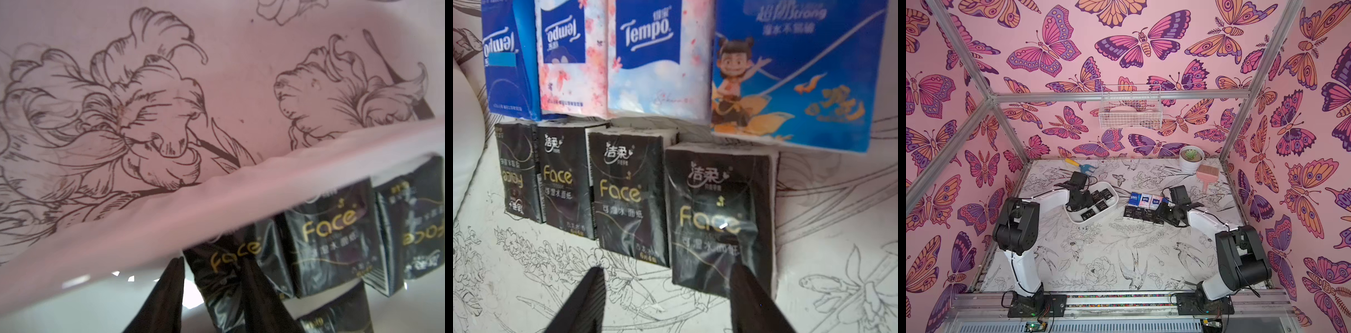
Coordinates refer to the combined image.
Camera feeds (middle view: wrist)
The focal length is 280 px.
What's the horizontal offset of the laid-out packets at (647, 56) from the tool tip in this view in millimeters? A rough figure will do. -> left by 10
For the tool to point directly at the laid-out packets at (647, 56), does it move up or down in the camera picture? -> up
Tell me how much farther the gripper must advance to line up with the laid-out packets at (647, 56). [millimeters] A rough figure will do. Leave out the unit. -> 55
